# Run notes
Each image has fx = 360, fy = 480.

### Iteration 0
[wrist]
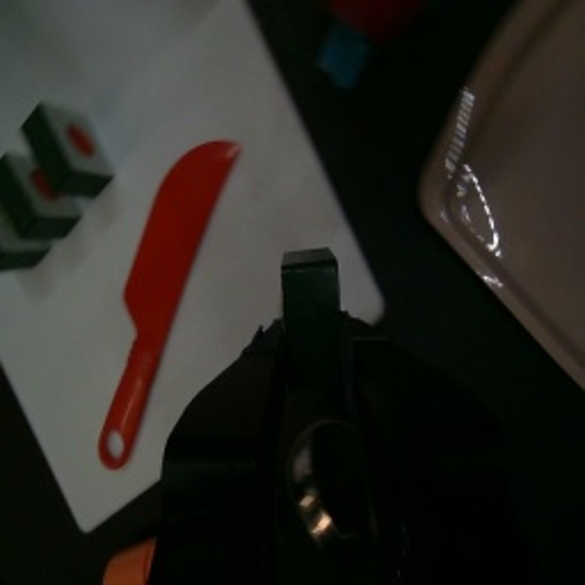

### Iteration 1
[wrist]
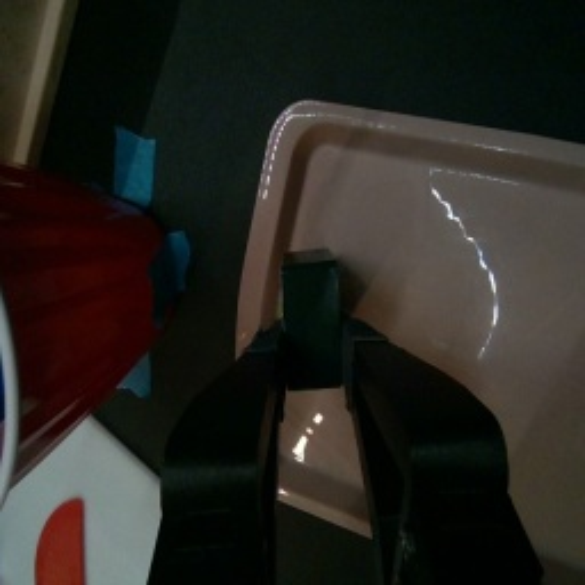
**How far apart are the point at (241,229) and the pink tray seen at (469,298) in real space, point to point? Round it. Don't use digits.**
eleven centimetres

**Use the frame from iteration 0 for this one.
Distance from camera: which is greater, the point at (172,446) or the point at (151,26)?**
the point at (151,26)

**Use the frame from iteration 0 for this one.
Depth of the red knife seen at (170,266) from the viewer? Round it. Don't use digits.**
twenty-four centimetres

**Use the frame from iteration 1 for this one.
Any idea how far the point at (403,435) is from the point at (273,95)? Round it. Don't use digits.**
fourteen centimetres

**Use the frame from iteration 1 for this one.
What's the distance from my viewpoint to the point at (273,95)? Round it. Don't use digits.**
seventeen centimetres

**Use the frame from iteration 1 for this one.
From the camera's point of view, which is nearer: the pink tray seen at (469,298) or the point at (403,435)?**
the point at (403,435)

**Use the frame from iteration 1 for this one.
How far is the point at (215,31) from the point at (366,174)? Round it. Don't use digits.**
nine centimetres

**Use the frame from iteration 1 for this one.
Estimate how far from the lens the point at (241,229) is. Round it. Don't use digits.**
eighteen centimetres

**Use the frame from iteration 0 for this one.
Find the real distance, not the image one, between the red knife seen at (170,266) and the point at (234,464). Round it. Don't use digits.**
nineteen centimetres

